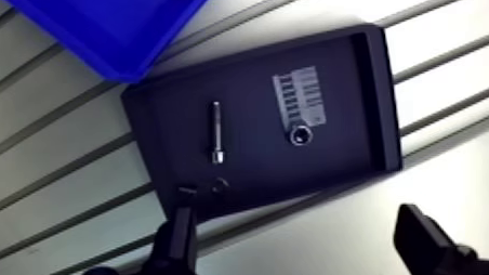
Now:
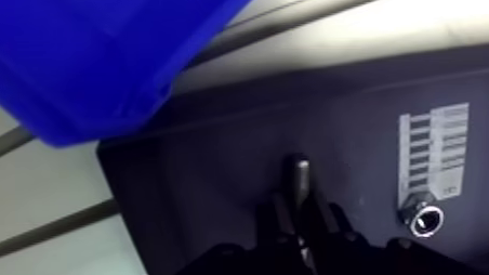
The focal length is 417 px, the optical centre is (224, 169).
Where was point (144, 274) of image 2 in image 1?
[148, 180]
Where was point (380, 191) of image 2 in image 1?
[270, 120]
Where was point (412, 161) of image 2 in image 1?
[286, 102]
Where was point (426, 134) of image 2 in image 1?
[291, 86]
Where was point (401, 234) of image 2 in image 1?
[292, 149]
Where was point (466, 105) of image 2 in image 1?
[313, 67]
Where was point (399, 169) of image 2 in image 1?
[279, 107]
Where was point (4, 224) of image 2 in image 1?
[65, 154]
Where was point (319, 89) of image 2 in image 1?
[217, 62]
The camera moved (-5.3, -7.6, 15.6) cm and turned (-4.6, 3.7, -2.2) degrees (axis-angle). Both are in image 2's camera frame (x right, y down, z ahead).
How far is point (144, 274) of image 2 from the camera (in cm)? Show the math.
Match in image 1: (148, 180)
Lens distortion: small
With the camera's turn undone = (148, 180) rotated by (4.6, -3.7, 2.2) degrees = (120, 143)
Shift in y = 143 - 274 = -131 px
Pixels from centre = 143 - 169 = -26 px
Depth = (focal length × move down - pixels from centre × move ahead) / shift = (417 × (-7.6) - (-26) × 15.6) / (-131) = (-3169.2 - (-405.6)) / (-131) = -2763.6 / (-131) = 21.1 cm
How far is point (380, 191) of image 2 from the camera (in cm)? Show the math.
Match in image 1: (270, 120)
Lens distortion: too large to triangulate
Estimated depth ≈ 18.1 cm
